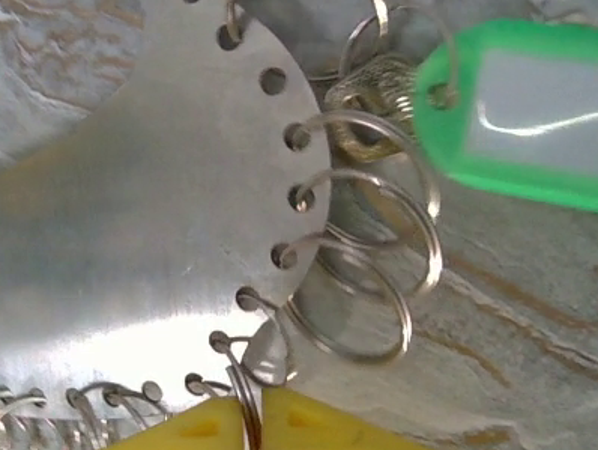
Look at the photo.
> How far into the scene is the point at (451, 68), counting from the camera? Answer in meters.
roughly 0.08 m
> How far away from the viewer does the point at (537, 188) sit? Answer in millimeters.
roughly 79 mm
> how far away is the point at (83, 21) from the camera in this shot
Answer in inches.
roughly 4 in
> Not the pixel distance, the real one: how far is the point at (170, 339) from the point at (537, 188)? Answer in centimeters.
roughly 6 cm
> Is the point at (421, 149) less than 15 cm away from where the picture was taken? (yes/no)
yes
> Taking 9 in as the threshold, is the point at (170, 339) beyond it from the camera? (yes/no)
no
